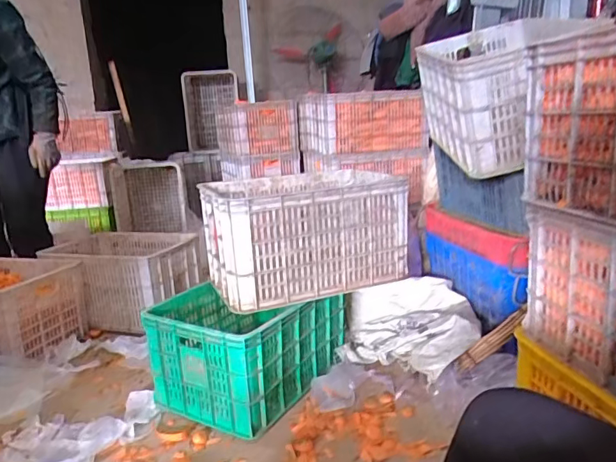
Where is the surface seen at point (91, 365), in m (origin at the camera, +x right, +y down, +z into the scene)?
(-0.650, 0.406, 1.445)

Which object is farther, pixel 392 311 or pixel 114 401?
pixel 392 311

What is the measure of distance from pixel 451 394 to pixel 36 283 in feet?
4.148

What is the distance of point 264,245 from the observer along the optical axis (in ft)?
3.752

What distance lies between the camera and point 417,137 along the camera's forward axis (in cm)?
215.1

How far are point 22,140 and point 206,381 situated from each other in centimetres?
123.7

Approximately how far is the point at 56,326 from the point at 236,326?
0.610m

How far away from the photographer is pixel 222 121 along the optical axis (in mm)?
2487

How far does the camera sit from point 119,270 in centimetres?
166.3

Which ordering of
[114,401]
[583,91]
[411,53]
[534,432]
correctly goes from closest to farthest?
[534,432] < [583,91] < [114,401] < [411,53]

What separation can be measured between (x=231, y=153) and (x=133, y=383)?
4.647ft

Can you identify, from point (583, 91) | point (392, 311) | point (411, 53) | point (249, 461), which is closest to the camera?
point (583, 91)

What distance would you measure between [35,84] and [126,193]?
929 millimetres

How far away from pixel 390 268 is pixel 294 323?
30.2 centimetres

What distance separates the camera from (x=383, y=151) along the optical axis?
2.117 metres

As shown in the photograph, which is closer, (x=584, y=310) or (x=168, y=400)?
(x=584, y=310)

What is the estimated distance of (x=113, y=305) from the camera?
1691 millimetres

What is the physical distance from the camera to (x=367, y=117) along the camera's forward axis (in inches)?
81.02

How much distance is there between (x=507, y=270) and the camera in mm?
1305

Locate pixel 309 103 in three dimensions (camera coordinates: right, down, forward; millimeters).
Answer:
(8, -614, 2306)

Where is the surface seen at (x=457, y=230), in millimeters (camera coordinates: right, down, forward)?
(473, -1, 1519)

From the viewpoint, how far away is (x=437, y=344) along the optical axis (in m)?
1.236

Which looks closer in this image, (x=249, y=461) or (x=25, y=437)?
(x=249, y=461)
